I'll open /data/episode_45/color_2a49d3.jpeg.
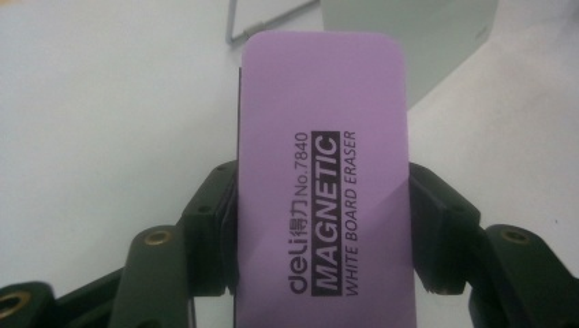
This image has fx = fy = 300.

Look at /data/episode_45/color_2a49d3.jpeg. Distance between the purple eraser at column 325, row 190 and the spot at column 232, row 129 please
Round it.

13 centimetres.

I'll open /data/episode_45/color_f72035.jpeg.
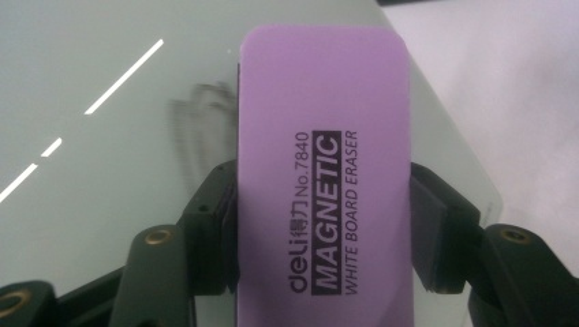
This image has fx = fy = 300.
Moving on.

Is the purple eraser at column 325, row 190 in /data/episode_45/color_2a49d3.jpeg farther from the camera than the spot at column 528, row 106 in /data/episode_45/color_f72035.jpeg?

No.

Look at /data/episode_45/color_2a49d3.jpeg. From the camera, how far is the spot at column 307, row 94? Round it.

9 centimetres.

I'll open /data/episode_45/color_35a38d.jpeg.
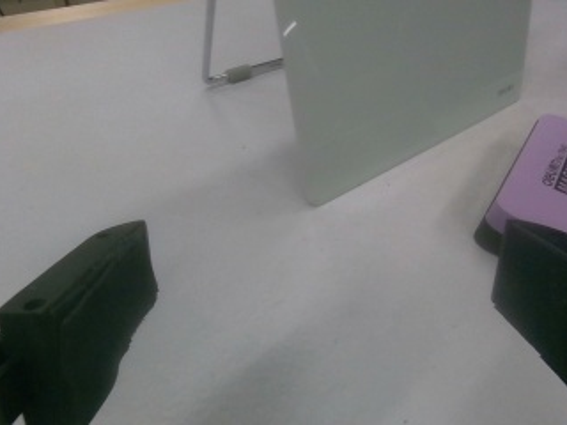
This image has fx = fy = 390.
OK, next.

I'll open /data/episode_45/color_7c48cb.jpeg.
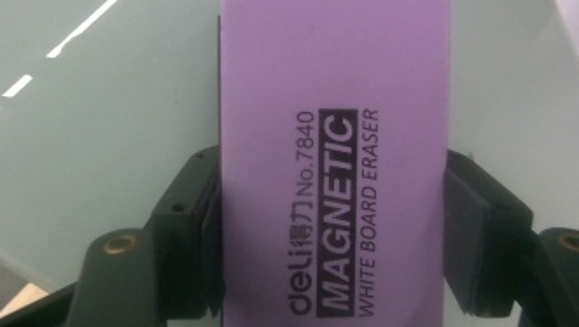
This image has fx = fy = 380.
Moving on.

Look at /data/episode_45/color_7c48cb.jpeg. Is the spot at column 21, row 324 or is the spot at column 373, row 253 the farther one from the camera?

The spot at column 373, row 253.

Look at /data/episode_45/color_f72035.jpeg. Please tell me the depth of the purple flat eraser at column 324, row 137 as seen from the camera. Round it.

8 centimetres.

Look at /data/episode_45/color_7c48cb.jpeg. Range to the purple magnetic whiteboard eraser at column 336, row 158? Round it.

9 centimetres.

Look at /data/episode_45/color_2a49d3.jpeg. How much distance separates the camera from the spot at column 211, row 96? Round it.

21 centimetres.

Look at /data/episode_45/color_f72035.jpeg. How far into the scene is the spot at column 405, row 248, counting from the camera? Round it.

8 centimetres.

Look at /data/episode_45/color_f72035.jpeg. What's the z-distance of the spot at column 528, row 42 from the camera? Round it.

30 centimetres.

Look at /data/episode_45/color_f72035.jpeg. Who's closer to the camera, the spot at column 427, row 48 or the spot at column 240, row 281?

The spot at column 240, row 281.

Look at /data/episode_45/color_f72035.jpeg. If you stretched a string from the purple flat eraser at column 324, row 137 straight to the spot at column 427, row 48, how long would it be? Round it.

34 centimetres.

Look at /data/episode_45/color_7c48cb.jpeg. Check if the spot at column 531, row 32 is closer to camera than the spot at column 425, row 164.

No.

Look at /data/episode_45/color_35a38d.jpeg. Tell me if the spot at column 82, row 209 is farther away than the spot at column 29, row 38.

No.

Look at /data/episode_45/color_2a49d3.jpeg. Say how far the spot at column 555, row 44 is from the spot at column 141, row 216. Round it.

38 centimetres.

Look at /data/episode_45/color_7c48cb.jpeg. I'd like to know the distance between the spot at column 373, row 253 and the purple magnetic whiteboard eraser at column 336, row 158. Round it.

2 centimetres.

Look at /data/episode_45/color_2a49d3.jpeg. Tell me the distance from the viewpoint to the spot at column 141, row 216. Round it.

17 centimetres.

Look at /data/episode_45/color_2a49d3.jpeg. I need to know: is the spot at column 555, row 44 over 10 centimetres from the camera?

Yes.

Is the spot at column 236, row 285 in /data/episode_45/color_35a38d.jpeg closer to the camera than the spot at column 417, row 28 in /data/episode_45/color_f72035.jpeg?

Yes.

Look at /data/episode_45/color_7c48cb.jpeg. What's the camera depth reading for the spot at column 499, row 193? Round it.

8 centimetres.

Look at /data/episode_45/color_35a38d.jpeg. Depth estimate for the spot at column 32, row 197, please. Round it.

20 centimetres.

